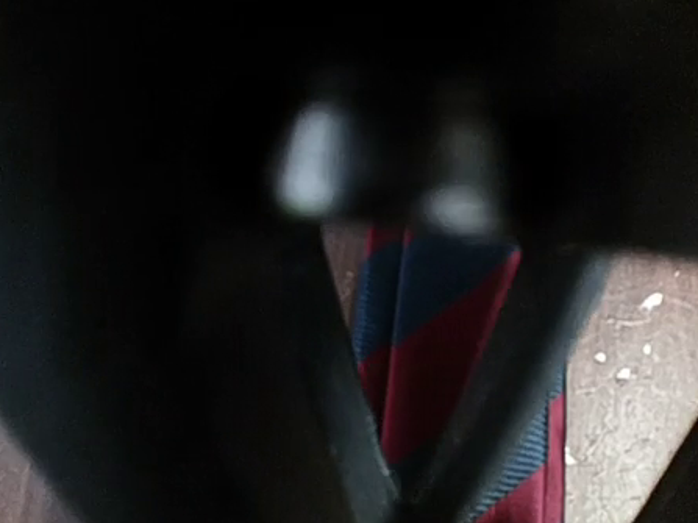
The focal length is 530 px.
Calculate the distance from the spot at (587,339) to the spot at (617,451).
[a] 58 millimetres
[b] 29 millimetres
b
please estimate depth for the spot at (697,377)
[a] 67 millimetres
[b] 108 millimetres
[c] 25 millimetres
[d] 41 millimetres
b
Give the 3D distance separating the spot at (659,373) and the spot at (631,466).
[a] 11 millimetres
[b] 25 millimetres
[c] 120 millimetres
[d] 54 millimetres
b
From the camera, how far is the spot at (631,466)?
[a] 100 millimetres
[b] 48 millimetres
a
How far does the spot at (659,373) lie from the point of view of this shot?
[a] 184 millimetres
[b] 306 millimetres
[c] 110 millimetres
c
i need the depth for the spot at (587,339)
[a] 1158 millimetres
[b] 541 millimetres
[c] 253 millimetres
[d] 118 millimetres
d
